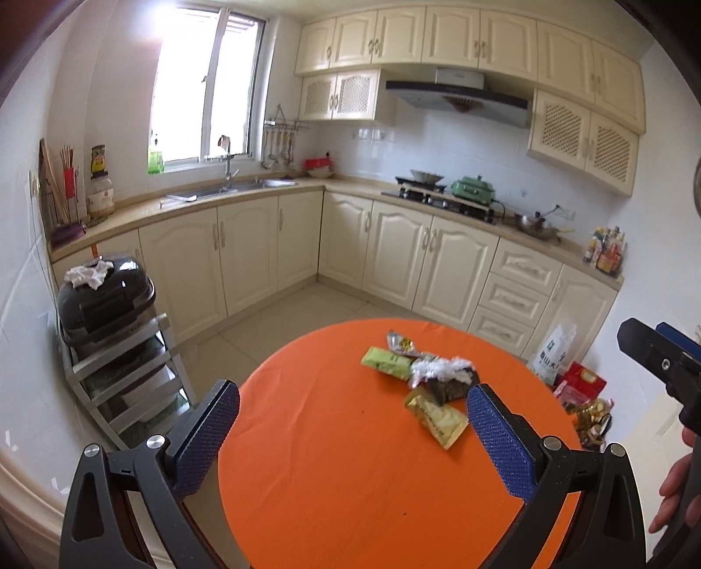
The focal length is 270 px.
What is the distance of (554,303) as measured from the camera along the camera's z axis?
1.360 meters

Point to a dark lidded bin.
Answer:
[105, 297]

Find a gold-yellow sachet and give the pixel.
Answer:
[436,418]

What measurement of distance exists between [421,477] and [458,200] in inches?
64.57

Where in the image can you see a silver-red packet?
(401, 343)

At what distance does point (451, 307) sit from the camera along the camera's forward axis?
1798mm

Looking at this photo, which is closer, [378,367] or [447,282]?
[378,367]

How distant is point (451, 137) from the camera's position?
177.4 cm

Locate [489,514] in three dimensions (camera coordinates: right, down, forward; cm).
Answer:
(15.0, 23.0, 21.2)

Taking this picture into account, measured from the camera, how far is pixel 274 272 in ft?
6.050

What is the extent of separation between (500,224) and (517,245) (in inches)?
7.76

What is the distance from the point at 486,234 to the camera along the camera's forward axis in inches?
58.49

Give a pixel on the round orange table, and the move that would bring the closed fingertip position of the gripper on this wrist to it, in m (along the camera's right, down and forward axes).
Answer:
(332, 460), offset (-0.021, 0.136, 0.142)

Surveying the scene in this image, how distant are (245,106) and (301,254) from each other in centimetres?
141.6

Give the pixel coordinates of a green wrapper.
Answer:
[386,361]

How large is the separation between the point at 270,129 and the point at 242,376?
194.5 cm

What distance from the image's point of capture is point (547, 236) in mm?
1441

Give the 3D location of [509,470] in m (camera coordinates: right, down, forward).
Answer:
(0.053, 0.055, 0.070)

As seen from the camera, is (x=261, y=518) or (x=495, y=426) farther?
(x=261, y=518)

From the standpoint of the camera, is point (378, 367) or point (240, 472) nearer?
point (240, 472)

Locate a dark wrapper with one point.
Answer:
(451, 387)

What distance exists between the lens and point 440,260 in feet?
5.612

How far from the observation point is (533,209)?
1.667m
